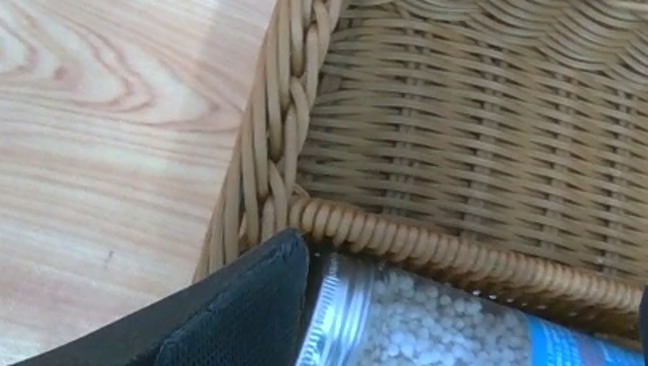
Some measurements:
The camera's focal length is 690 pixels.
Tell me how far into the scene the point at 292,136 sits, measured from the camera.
180 mm.
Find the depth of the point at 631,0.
204 mm.
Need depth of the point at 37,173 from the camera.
233 mm.
